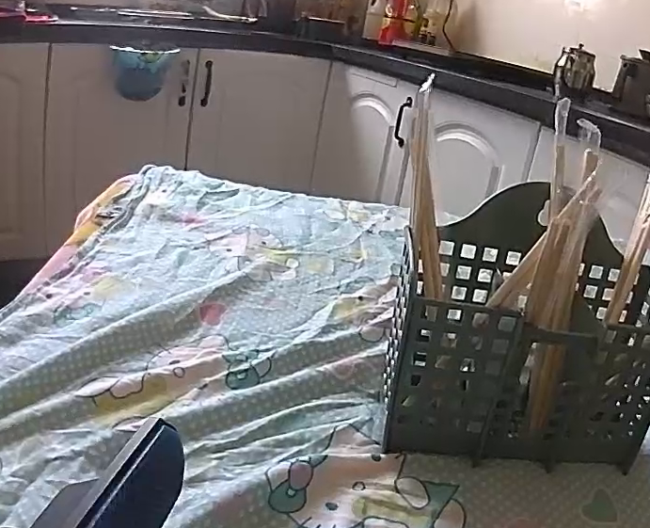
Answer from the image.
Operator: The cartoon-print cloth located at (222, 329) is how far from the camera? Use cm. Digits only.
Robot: 43.7
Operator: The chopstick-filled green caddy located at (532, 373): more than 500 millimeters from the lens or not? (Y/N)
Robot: N
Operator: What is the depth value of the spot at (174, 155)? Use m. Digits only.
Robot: 1.563
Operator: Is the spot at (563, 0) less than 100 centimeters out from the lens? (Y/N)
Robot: N
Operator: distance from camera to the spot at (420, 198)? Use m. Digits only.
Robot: 0.338
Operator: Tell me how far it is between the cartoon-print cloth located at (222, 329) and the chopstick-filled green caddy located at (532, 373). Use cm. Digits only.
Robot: 23.3
